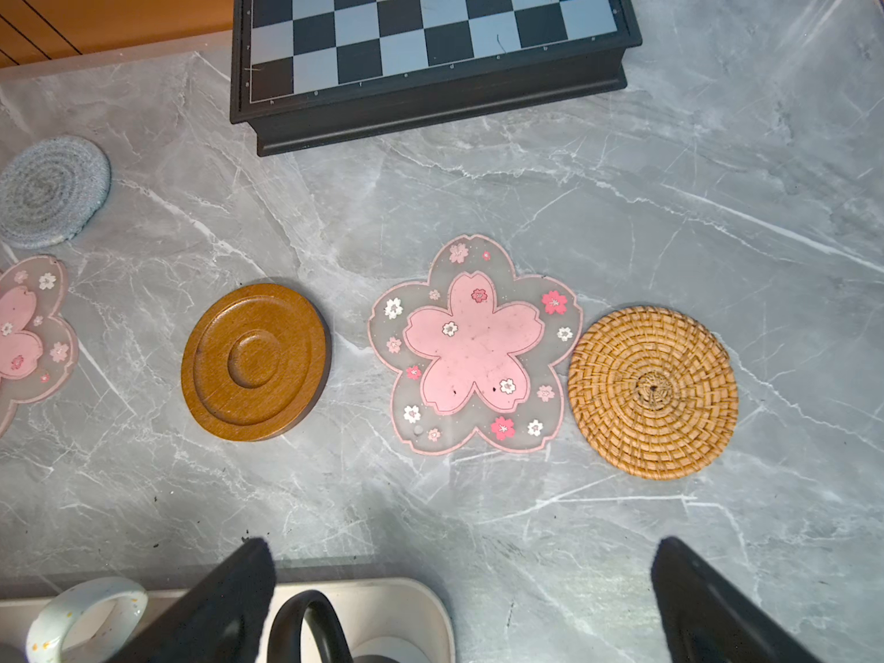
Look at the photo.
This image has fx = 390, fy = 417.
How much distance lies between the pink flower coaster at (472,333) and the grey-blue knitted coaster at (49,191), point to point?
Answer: They're about 0.393 m apart.
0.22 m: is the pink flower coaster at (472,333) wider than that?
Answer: no
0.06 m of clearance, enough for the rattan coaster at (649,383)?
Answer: no
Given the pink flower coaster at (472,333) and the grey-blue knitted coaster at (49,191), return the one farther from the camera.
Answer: The grey-blue knitted coaster lies farther out.
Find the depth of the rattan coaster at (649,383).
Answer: Its depth is about 0.259 m.
